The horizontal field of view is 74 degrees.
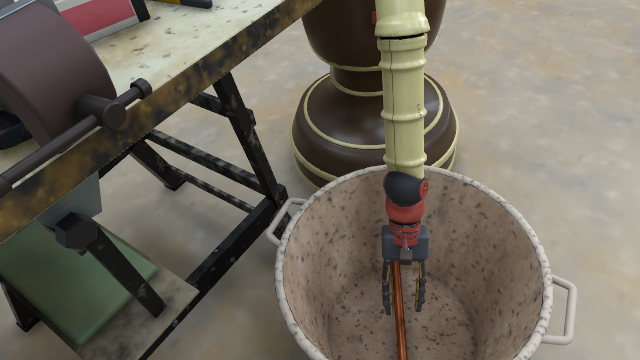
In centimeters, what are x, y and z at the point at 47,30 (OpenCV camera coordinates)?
(-19.9, -10.9, 30.9)

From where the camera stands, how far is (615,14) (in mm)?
1912

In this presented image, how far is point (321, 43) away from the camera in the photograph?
1.02 m

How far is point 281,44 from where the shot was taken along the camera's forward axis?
6.680 ft

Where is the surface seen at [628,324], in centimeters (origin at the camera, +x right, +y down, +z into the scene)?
(71.3, 33.4, 97.9)

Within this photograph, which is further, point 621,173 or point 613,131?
point 613,131

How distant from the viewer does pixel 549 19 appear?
6.369 feet

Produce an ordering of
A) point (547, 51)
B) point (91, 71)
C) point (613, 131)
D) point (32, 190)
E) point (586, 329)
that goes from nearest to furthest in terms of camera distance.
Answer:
point (91, 71) < point (32, 190) < point (586, 329) < point (613, 131) < point (547, 51)

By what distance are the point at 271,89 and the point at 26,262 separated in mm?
1128

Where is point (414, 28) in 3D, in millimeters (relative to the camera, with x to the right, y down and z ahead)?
(146, -234, 654)

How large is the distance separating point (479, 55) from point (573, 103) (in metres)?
0.44

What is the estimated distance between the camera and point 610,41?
1.77 meters

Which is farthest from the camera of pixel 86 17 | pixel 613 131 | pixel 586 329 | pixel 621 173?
pixel 613 131

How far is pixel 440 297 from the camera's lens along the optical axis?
1062 mm

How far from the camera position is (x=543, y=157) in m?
1.36

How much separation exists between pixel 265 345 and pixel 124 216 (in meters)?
0.67

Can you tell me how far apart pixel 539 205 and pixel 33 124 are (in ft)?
4.13

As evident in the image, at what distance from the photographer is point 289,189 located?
1.38 metres

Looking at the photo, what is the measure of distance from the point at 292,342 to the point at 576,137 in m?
1.13

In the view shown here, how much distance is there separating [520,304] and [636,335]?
1.322ft

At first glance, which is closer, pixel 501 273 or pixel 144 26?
pixel 144 26

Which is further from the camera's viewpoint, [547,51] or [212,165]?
[547,51]

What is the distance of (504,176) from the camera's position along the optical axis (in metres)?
1.32
